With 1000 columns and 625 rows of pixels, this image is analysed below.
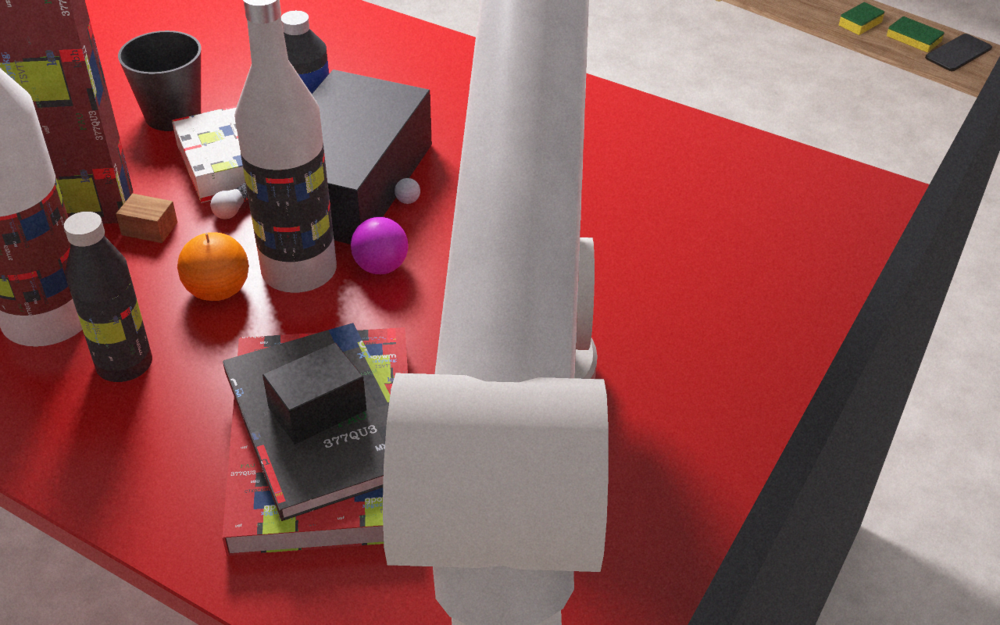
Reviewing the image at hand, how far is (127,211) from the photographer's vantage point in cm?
121.1

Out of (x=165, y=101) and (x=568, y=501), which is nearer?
(x=568, y=501)

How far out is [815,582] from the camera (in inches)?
47.21

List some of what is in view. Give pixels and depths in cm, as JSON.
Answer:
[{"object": "box", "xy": [210, 151], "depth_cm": 127.6}, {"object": "ball", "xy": [407, 191], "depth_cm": 125.2}]

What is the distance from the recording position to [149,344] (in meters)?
1.11

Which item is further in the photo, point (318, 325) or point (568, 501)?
point (318, 325)

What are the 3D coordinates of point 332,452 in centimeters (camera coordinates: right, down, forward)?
(-13.7, 11.5, 96.9)

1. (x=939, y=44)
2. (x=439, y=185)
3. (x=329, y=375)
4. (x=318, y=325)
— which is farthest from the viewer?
(x=939, y=44)

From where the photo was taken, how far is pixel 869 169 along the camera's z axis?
1326 mm

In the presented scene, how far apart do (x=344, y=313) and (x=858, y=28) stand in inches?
75.48

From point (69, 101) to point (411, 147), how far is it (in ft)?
1.15

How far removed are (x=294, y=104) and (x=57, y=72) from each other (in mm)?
252

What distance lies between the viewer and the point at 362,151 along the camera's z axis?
121.4cm

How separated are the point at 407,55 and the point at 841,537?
2.562 ft

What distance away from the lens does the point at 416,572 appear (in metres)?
0.93

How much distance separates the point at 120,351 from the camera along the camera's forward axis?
3.458 feet

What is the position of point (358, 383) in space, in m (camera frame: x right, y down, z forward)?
(-0.117, 0.058, 0.974)

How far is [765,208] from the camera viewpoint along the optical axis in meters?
1.27
